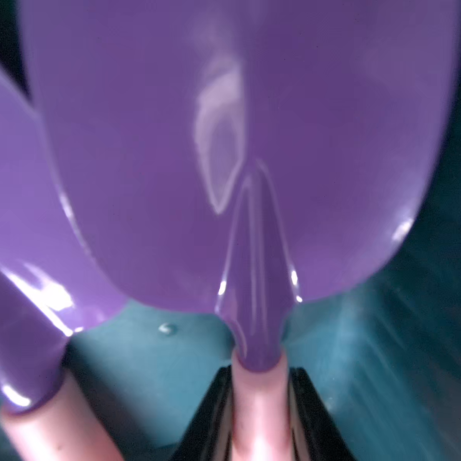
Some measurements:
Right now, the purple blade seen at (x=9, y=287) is 82 mm from the gripper tips.
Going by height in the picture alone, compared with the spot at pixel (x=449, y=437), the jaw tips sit higher.
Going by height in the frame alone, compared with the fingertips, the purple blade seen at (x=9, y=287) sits higher.
